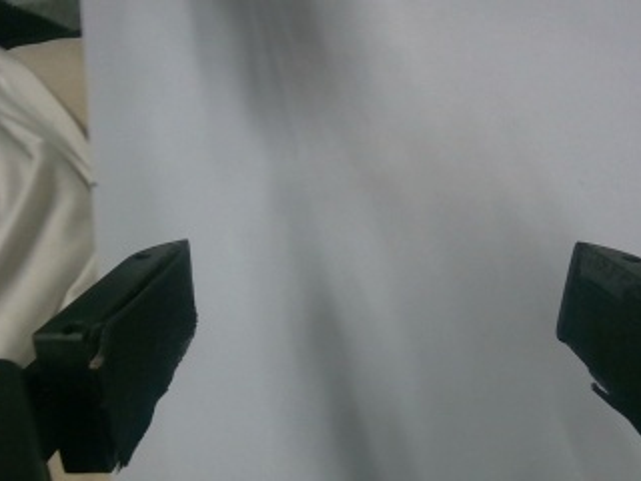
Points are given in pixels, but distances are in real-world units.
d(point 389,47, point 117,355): 20.6cm
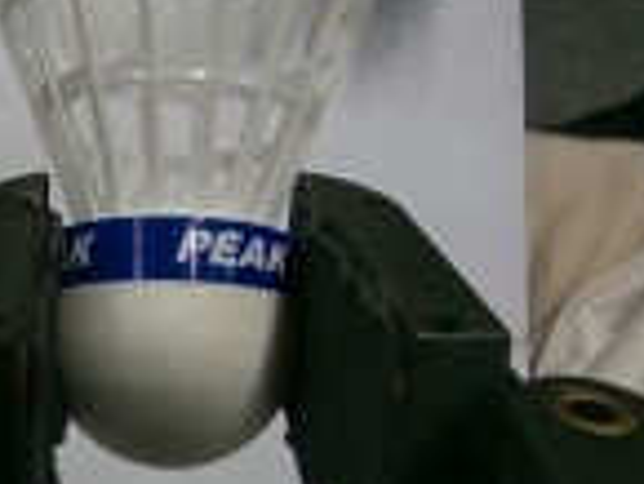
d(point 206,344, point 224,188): 1.5cm
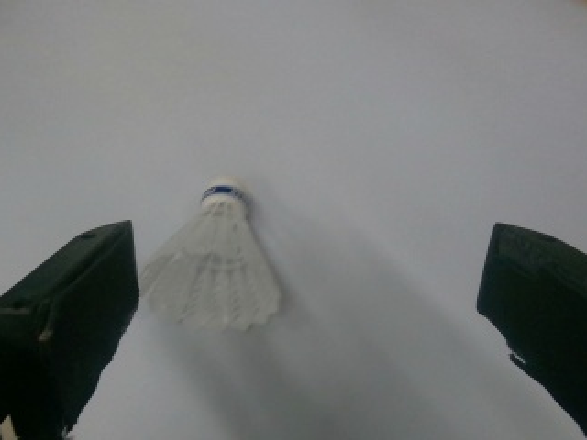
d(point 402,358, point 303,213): 9.5cm
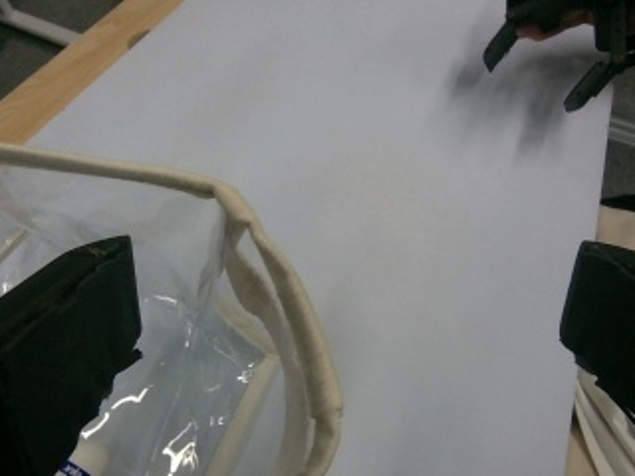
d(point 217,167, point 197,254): 9.2cm
